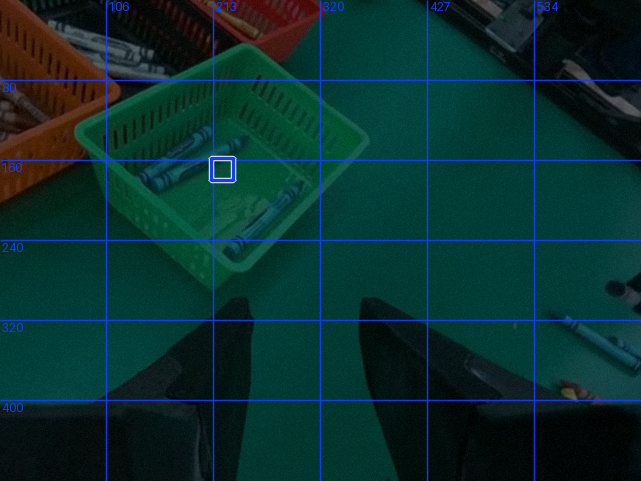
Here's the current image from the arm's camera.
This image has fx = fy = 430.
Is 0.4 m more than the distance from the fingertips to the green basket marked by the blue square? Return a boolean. true
